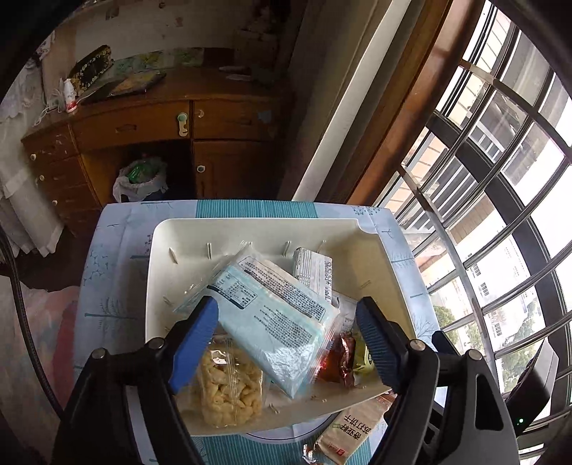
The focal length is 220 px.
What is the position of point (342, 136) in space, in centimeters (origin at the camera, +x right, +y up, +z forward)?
(16.5, 29.9, 55.6)

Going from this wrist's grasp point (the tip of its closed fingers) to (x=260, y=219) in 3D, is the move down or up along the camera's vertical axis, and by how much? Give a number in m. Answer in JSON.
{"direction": "up", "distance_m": 0.064}

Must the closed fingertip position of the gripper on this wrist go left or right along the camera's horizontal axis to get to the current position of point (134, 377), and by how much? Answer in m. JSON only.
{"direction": "left", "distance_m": 0.054}

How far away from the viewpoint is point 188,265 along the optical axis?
12.16 inches

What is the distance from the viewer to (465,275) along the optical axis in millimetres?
369

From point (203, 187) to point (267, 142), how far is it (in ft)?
1.07

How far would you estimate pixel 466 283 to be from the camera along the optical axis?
36.4 cm

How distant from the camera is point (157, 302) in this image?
21.3 centimetres

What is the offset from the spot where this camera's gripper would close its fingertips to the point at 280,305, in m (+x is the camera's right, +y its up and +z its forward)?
(-0.004, -0.029, 0.089)

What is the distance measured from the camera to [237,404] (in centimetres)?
16.0

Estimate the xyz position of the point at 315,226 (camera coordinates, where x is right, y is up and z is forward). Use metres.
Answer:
(0.045, 0.023, 0.316)

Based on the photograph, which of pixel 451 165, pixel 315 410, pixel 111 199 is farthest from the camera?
pixel 111 199

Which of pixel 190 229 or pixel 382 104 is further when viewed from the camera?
pixel 382 104

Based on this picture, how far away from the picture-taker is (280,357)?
7.28 inches

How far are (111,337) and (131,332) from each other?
0.04 metres

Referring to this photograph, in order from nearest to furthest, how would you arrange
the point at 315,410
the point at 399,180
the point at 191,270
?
the point at 315,410, the point at 191,270, the point at 399,180

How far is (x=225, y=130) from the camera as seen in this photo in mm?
668

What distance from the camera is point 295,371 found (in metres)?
0.18

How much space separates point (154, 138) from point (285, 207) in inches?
22.52

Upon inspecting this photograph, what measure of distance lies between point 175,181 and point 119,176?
0.34 meters

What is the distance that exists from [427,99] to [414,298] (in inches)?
19.22

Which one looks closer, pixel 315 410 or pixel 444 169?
pixel 315 410

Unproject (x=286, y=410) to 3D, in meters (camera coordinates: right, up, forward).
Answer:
(0.003, -0.196, 0.203)

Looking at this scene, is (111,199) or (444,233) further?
(111,199)

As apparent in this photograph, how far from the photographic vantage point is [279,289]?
0.23 metres

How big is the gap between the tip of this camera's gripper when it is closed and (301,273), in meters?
0.17

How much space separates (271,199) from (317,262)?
0.66 m
